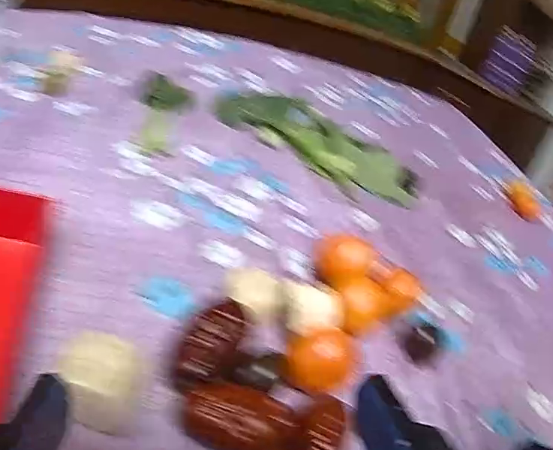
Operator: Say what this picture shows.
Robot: It is a blurry view of assorted fruit-like items and greens spread out on a purple patterned tablecloth.
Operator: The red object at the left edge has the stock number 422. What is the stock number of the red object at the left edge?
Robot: Its stock number is 422.
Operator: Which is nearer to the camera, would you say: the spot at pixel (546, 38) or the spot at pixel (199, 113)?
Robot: the spot at pixel (199, 113)
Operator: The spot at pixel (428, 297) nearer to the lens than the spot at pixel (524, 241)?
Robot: yes
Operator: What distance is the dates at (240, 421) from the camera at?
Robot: around 6.8 inches
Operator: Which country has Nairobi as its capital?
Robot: Kenya
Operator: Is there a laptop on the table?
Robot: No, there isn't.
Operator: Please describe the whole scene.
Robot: A table is covered with a purple cloth patterned in white and blue. Orange, dark and pale round items are grouped near the front, with wrinkled reddish-brown ones among them and leafy green pieces farther back. Part of a bright red object shows at the left, and the view is blurry.
